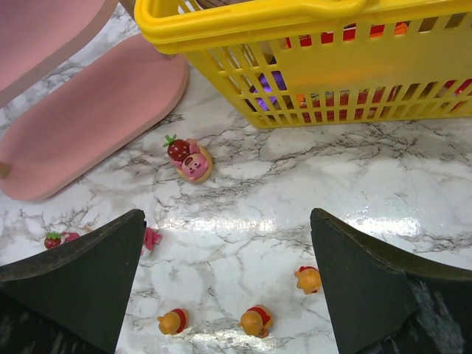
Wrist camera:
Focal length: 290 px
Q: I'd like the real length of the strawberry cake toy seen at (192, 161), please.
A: 8.1 centimeters
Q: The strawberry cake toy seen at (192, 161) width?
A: 4.5 centimeters
